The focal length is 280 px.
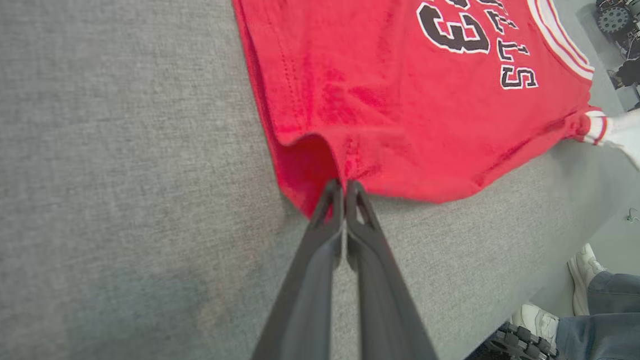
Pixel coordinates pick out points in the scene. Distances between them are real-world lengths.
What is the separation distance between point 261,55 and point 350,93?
0.05 m

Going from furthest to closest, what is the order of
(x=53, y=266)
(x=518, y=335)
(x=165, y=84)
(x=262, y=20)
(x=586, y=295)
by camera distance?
1. (x=586, y=295)
2. (x=518, y=335)
3. (x=262, y=20)
4. (x=165, y=84)
5. (x=53, y=266)

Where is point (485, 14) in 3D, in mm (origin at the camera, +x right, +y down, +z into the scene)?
(154, -154, 241)

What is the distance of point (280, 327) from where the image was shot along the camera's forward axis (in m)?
0.06

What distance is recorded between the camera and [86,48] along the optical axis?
102 millimetres

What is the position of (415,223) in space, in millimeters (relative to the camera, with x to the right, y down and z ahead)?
(55, 25, 156)

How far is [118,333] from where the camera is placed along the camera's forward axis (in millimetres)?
92

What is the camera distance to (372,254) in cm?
7.3

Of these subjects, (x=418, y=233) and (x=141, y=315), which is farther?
(x=418, y=233)

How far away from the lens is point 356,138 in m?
0.14

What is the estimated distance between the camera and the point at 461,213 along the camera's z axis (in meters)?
0.17

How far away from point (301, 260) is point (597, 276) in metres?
1.09

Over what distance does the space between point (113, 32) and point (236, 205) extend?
8.5 centimetres

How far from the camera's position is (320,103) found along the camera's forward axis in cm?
14.1

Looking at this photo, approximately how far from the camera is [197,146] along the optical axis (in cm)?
11.3

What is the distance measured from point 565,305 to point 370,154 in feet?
3.21

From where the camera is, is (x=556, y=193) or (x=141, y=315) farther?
(x=556, y=193)
